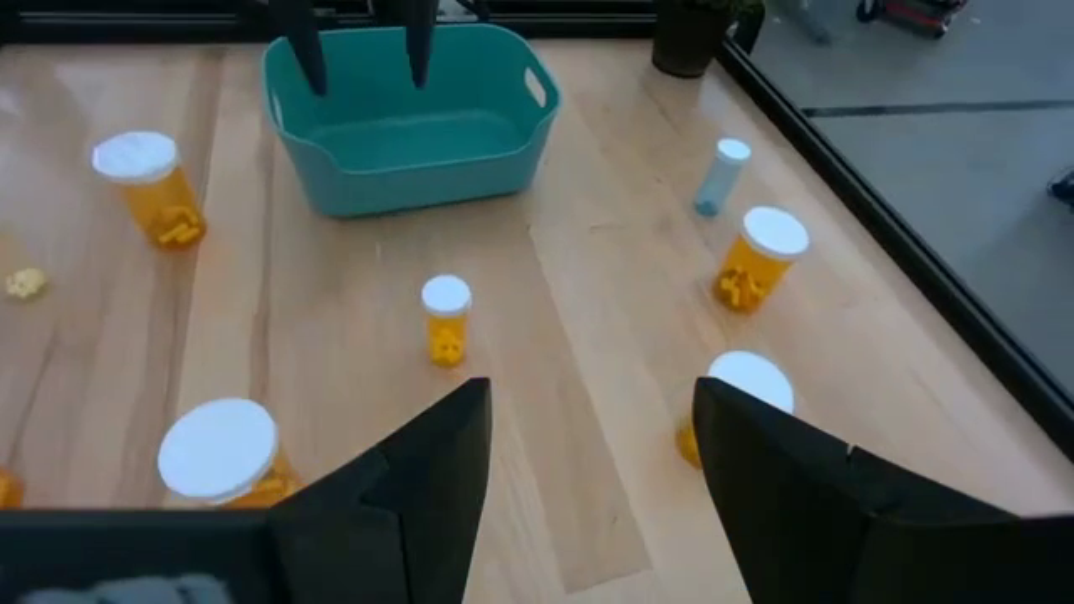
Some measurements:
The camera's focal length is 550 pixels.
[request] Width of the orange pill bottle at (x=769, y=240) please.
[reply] In reality, the orange pill bottle at (x=769, y=240) is 4.0 centimetres wide.
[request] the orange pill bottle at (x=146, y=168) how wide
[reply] The orange pill bottle at (x=146, y=168) is approximately 4.1 centimetres in width.
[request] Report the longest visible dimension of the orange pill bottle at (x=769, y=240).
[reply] The true length of the orange pill bottle at (x=769, y=240), not its pixel size, is 7.8 centimetres.
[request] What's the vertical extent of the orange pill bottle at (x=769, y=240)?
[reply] As it sits, the orange pill bottle at (x=769, y=240) is 6.5 centimetres tall.
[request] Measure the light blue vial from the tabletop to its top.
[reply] In this pose, the height of the light blue vial is 6.0 centimetres.
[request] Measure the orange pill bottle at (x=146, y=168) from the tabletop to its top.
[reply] The orange pill bottle at (x=146, y=168) rises 6.6 centimetres from the tabletop.
